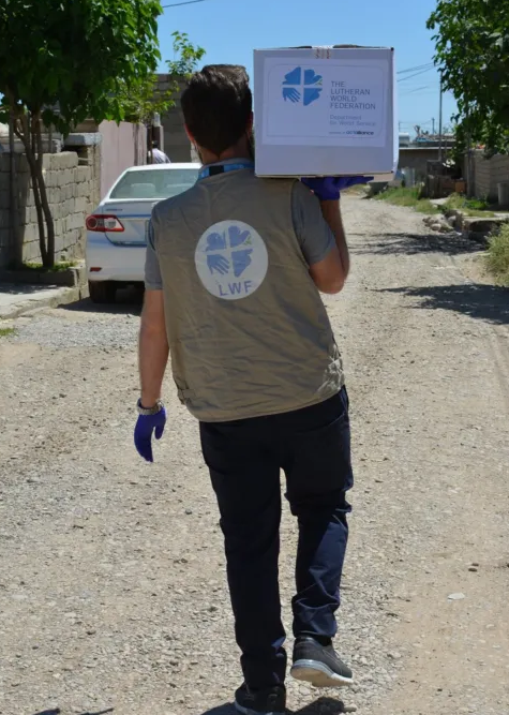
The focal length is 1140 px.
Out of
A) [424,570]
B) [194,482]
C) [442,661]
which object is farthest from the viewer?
[194,482]

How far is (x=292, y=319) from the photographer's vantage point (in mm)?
3217

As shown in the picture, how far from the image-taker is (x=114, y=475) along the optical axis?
599 centimetres

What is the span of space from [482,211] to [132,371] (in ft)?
77.3

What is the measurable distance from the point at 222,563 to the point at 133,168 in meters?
9.12

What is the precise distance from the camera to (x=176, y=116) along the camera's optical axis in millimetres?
31997

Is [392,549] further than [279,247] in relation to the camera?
Yes

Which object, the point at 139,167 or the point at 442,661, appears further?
the point at 139,167

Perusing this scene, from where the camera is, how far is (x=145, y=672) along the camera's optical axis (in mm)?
3683

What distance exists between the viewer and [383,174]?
3.19 m

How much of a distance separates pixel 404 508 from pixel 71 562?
1623 millimetres

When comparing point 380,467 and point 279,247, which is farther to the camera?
point 380,467

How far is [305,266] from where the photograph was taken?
319 centimetres

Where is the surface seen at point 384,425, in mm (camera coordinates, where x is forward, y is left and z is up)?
(7061, -804, -418)

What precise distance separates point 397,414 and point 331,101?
437 centimetres

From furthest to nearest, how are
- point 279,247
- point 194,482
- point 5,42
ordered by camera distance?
point 5,42 > point 194,482 > point 279,247

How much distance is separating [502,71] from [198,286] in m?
11.5

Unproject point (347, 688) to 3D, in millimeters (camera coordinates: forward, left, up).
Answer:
(3533, -289, -1027)

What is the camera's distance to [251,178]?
10.4 feet

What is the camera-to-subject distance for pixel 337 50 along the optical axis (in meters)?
3.17

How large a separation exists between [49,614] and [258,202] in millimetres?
1880

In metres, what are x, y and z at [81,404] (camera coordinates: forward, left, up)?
(7.68, 1.16, -0.32)

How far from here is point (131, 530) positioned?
511 centimetres
